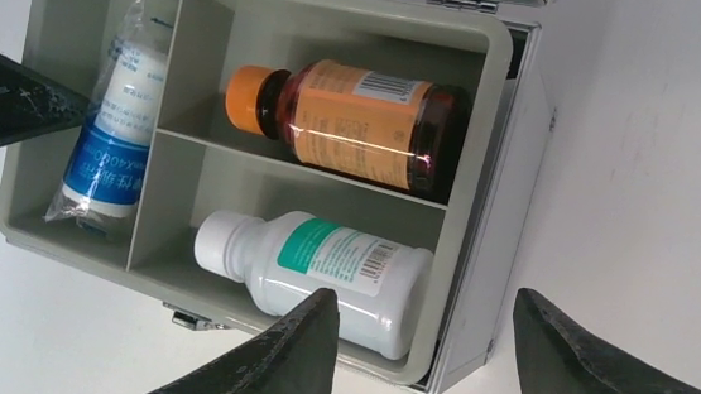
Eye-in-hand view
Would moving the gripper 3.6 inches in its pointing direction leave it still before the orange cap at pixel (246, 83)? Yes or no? yes
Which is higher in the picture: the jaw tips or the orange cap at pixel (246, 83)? the orange cap at pixel (246, 83)
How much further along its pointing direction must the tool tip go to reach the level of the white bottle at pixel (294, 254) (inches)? 2.2 inches
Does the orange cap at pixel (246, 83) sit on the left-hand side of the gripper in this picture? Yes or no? yes
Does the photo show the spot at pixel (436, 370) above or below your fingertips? below
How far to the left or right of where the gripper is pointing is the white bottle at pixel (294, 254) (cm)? left: 5.4 centimetres
